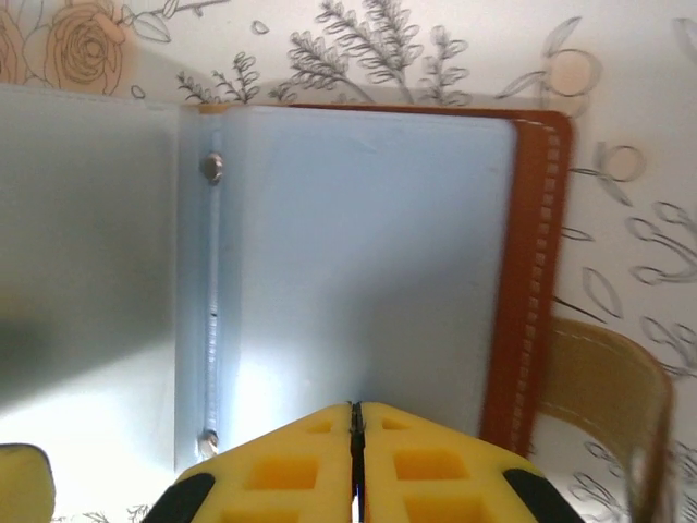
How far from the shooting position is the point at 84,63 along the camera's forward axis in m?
0.114

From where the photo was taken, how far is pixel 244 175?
0.095 m

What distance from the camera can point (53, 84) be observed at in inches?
4.63

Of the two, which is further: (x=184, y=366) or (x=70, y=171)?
(x=184, y=366)

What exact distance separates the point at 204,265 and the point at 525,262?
73 millimetres

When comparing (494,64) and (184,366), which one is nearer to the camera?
(494,64)

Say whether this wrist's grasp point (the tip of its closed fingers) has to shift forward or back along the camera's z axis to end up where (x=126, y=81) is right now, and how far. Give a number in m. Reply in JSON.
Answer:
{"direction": "forward", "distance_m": 0.017}

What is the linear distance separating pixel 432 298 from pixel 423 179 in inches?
0.98

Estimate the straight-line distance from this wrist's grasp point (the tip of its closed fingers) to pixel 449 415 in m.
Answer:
0.020

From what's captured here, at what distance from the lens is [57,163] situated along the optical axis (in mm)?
82

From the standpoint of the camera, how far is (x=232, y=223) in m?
0.099

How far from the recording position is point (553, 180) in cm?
8.4

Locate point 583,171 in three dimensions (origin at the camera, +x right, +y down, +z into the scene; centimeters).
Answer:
(4.6, -1.8, 8.4)

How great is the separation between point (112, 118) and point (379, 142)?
0.055 metres

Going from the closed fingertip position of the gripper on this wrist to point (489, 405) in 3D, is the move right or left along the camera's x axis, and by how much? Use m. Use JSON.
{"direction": "right", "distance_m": 0.029}

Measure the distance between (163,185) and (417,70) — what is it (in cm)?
6.1

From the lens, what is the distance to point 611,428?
88 mm

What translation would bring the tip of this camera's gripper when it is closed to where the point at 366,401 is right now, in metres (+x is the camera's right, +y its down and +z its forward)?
(0.002, -0.003, 0.004)

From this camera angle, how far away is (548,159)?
0.084 metres

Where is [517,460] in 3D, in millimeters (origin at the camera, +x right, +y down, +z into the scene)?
(26, 31, 65)

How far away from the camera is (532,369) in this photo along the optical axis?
0.294 feet

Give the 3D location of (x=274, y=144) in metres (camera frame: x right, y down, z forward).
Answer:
(-0.017, -0.025, 0.092)

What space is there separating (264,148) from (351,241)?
0.091ft
